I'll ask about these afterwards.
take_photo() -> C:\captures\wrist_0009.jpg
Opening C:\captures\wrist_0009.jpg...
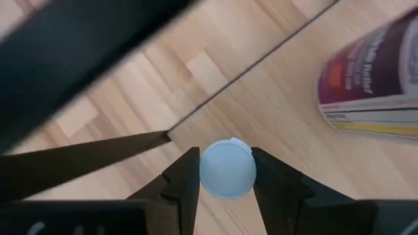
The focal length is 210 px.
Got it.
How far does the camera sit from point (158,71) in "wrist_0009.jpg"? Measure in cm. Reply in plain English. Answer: About 20.6 centimetres from the camera.
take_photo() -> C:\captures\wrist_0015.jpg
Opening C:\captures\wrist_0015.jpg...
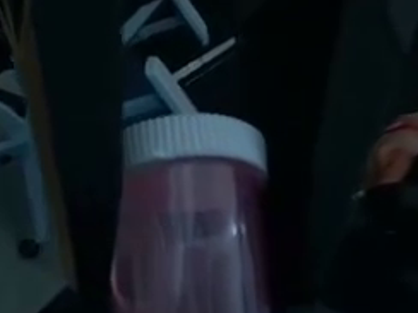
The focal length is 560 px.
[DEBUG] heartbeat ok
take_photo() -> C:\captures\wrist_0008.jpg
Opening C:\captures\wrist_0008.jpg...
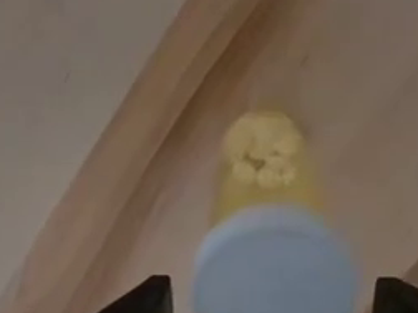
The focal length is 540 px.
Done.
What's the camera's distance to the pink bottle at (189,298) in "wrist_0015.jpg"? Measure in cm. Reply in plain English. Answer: Roughly 7.4 centimetres.
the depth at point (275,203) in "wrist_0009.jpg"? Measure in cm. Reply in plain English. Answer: Close to 7.5 centimetres.
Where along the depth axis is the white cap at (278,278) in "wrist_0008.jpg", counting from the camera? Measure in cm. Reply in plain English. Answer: About 7.8 centimetres from the camera.
